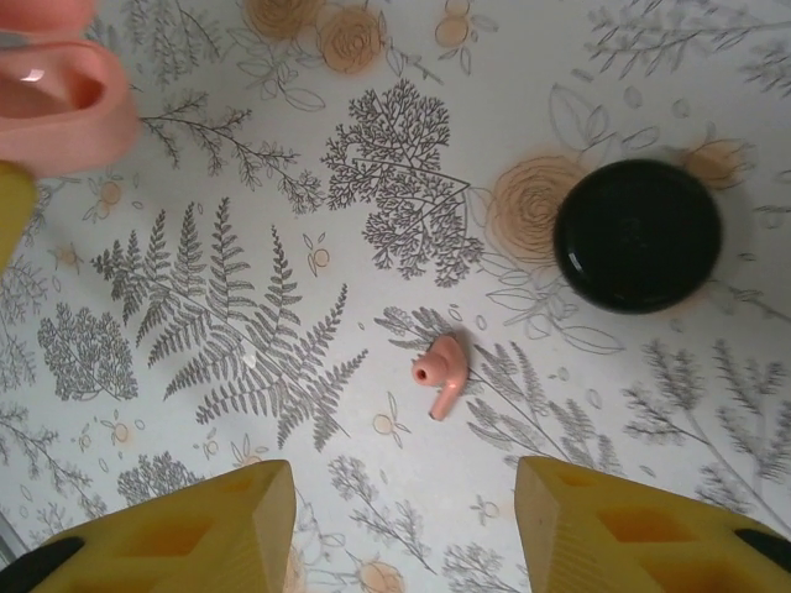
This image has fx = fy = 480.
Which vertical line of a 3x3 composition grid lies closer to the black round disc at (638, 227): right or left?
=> right
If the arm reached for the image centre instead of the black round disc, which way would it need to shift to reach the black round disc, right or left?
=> right
